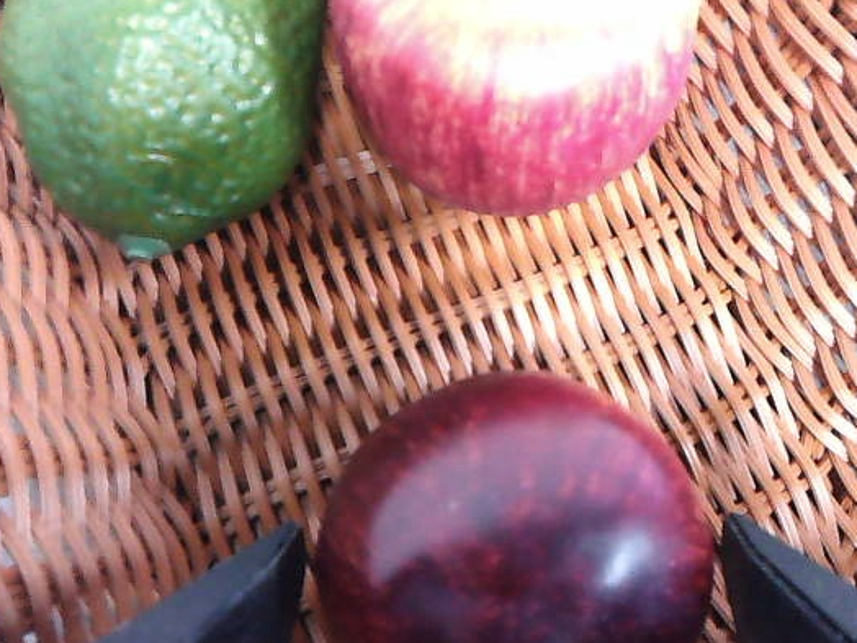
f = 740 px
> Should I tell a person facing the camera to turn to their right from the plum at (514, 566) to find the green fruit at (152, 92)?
yes
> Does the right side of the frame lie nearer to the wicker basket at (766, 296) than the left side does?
yes
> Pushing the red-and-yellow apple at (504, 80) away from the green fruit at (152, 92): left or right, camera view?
right
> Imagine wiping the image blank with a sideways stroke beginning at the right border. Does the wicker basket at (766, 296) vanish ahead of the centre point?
yes
